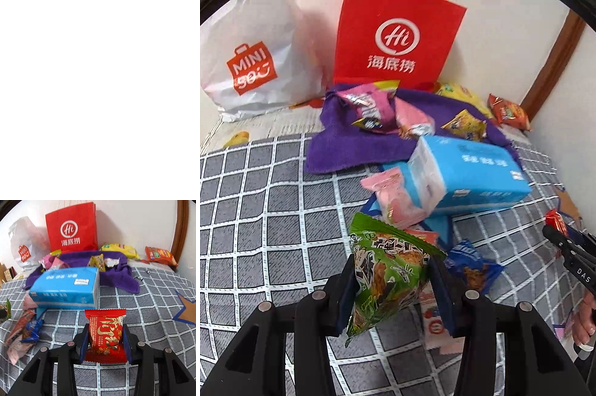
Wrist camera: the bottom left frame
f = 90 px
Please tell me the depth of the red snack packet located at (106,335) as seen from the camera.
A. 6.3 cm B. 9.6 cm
B
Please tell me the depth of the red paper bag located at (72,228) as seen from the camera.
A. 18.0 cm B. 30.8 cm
B
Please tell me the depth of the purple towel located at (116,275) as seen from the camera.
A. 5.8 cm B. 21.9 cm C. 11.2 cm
B
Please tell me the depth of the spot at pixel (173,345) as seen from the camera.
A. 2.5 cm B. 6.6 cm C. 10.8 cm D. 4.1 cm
C
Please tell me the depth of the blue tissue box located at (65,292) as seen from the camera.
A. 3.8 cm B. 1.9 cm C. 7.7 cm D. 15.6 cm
D
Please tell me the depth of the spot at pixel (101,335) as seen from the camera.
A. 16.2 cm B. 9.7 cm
B
